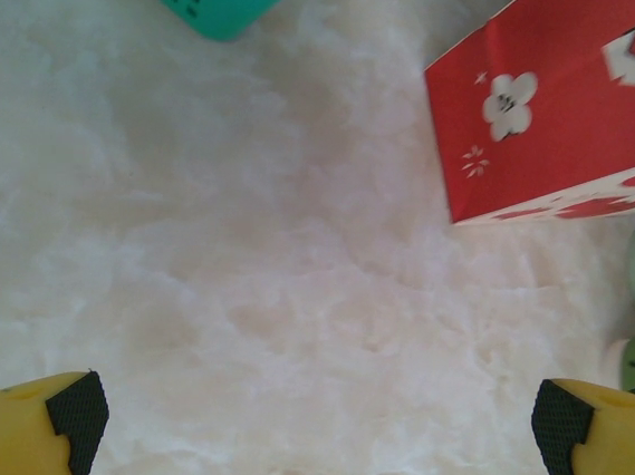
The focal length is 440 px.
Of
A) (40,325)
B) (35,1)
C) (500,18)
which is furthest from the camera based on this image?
(500,18)

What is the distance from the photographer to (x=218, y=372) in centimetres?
20.1

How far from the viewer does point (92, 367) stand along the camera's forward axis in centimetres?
17.8

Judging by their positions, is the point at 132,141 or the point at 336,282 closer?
the point at 132,141

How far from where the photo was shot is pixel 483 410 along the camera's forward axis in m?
0.269

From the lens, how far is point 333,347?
0.754ft

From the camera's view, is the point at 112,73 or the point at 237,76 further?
the point at 237,76

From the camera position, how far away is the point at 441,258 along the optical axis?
27.7cm

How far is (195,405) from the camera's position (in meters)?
0.194

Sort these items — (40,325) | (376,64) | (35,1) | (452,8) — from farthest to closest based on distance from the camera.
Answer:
(452,8) → (376,64) → (35,1) → (40,325)

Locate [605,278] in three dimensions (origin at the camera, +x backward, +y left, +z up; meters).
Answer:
(-0.353, -0.234, -0.033)

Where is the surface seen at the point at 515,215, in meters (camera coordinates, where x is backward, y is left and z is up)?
(-0.284, -0.128, 0.014)

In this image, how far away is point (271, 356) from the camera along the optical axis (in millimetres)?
214

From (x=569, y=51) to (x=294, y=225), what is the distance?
0.523ft

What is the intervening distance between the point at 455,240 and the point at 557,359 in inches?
4.68

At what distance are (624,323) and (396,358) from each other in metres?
0.231

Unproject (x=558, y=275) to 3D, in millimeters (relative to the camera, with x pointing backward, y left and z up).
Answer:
(-326, -180, -29)

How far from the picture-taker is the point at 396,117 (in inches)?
11.10

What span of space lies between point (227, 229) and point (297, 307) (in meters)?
0.053

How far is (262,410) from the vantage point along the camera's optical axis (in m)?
0.207

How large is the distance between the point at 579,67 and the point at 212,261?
197 mm

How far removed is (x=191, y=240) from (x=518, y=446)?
0.239 m
